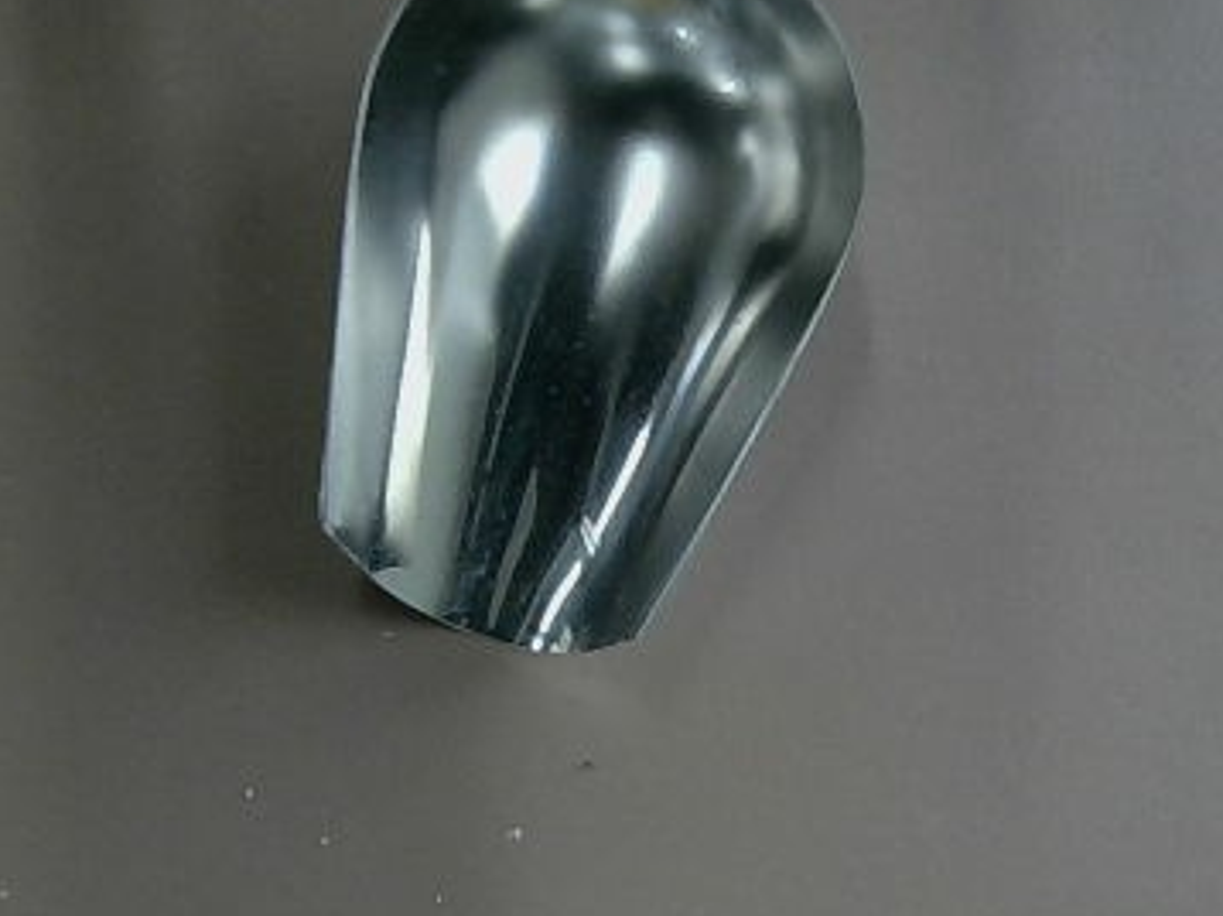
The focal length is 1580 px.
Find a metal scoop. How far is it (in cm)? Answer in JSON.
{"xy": [589, 278], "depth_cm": 31.5}
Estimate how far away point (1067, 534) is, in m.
0.340
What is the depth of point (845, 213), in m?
0.303
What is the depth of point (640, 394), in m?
0.316
